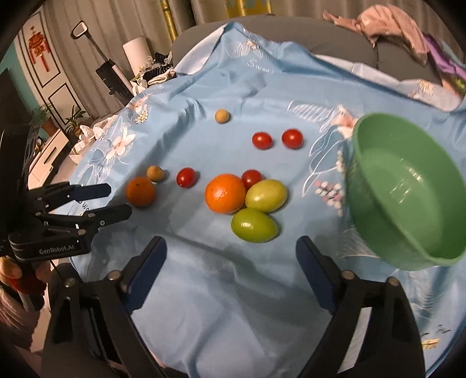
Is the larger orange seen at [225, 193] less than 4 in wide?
Yes
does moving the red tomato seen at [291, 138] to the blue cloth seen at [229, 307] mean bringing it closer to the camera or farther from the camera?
closer
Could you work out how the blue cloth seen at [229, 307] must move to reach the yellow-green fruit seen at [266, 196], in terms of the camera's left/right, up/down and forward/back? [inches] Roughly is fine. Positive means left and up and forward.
[-1, 4, 2]
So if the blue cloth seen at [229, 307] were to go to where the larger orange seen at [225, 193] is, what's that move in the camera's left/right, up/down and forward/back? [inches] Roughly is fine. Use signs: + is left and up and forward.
[0, 4, 2]
